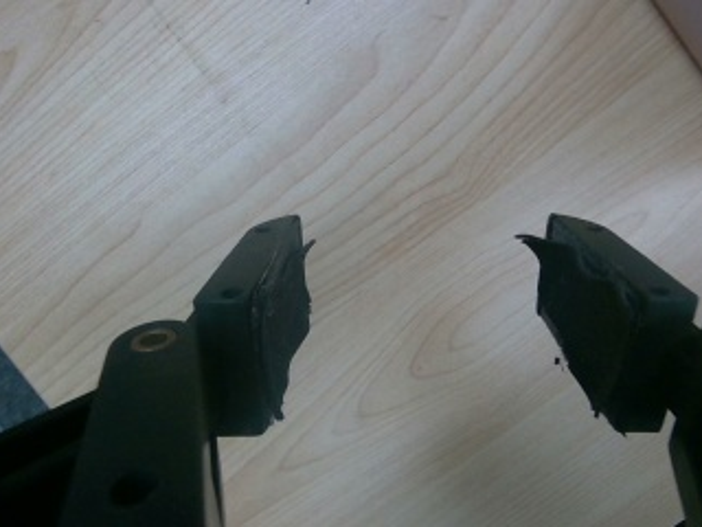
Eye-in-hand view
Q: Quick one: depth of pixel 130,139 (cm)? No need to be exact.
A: The camera is 22 centimetres from pixel 130,139.
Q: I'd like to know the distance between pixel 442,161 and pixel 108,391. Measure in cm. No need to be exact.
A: Just about 17 centimetres.
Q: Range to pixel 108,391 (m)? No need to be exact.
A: Roughly 0.07 metres.
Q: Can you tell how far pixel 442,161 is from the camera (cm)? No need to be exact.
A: 21 centimetres or so.
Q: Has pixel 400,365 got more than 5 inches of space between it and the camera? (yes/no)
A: yes
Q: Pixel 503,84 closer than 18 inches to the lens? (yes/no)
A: yes
